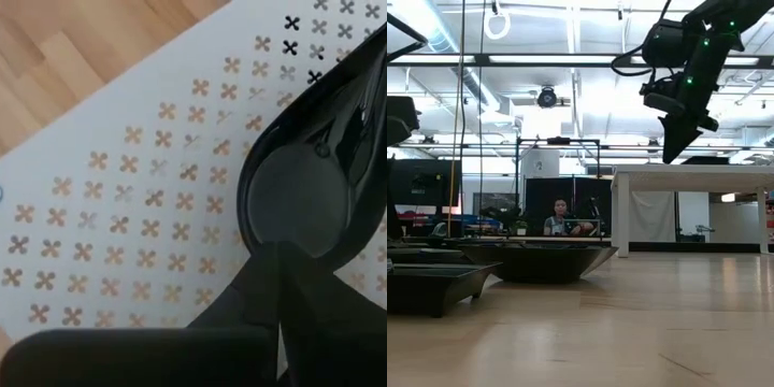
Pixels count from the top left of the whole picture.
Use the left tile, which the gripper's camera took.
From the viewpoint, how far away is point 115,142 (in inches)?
5.42

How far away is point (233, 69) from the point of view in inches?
5.48

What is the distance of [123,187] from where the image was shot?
0.135 metres

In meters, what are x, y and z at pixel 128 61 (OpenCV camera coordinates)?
(-0.051, -0.107, 0.292)

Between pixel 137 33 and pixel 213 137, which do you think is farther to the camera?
pixel 137 33

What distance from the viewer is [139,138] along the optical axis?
0.451ft

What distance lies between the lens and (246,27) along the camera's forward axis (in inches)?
5.56

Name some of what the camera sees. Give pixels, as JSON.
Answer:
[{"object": "teardrop plate", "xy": [327, 150]}]

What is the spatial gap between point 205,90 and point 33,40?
8.72 inches

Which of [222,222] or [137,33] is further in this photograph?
[137,33]

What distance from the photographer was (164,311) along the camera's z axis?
0.129 meters

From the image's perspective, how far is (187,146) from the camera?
0.136 metres

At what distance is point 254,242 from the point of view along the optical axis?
0.123 metres

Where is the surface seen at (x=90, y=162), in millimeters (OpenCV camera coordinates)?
(-38, -12, 137)

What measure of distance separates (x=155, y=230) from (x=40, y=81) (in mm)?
217

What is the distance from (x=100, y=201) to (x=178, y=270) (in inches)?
1.51

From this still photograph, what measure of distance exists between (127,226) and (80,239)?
0.057 feet
